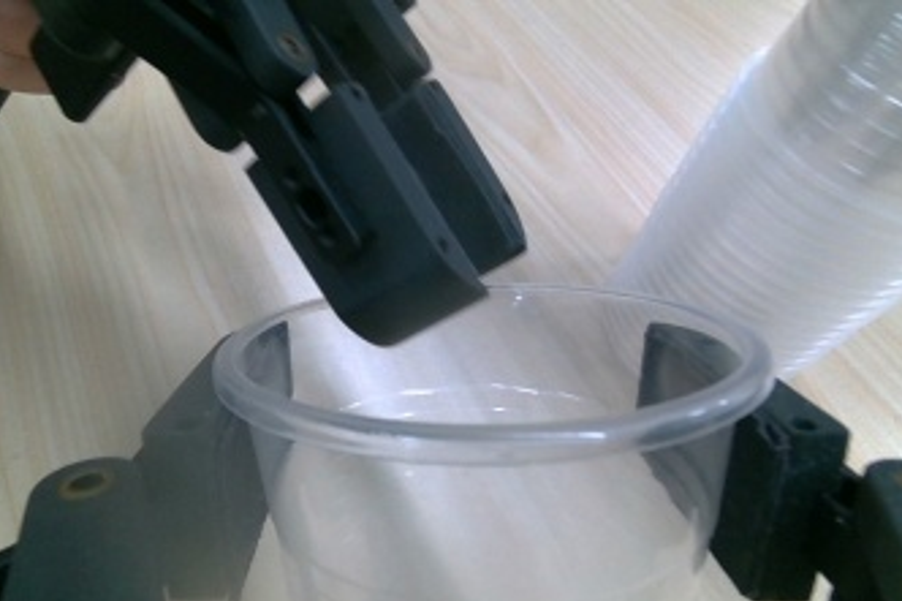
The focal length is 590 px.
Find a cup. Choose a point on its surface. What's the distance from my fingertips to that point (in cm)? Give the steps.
Where the fingertips would meet: pixel (461, 360), depth ≈ 11.2 cm
Cup: pixel (493, 455), depth ≈ 5.9 cm
Ahead = object depth − fingertip depth = 5.9 − 11.2 = -5.3 cm
Right of the fingertips ≈ -0.1 cm
Down from the fingertips ≈ 0.7 cm
Total distance = √(ahead² + right² + down²) = √((-5.3)² + (-0.1)² + 0.7²) = 5.3 cm
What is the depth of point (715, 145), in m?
0.16
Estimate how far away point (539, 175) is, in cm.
26.1
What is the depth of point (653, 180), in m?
0.27
